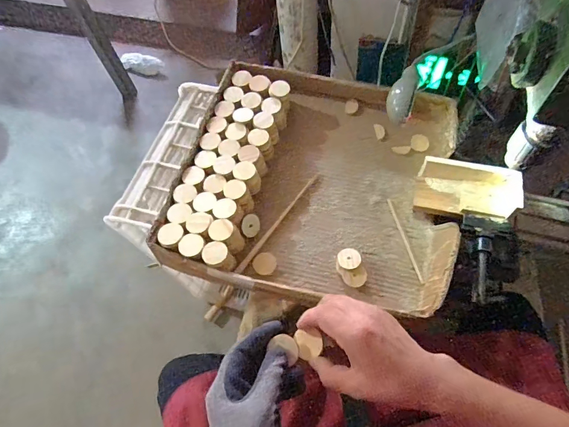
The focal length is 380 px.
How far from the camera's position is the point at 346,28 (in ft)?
3.121

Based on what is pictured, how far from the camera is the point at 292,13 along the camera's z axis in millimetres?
999

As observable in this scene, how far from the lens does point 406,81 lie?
0.491m

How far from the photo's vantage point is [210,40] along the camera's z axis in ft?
6.071

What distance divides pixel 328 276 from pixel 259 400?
24.8 centimetres

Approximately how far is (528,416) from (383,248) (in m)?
0.296

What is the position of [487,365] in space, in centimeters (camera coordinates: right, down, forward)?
(32.6, 24.2, 58.2)

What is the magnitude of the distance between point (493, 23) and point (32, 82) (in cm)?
182.7

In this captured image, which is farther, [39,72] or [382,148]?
[39,72]

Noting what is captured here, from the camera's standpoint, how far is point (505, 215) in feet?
1.797

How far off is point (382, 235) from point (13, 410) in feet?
3.699

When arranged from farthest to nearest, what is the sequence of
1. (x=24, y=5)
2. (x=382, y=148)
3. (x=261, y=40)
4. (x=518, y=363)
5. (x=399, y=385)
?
(x=24, y=5), (x=261, y=40), (x=382, y=148), (x=518, y=363), (x=399, y=385)

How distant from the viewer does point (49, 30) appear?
6.134 feet

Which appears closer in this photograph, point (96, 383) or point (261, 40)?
point (96, 383)

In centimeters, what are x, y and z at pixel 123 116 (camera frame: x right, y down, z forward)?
(-64.1, -38.9, 159.2)

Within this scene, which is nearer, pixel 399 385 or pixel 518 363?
pixel 399 385

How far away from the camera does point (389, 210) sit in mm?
613

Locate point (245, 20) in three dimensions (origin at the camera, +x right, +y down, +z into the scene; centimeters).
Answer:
(-15.1, -76.3, 152.2)

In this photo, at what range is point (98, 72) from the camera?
1.698 m

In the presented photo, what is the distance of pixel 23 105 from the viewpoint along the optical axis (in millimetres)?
1659

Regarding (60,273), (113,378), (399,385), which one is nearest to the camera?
(399,385)

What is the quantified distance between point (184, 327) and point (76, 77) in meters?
1.211

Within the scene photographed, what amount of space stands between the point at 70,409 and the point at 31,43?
5.227ft
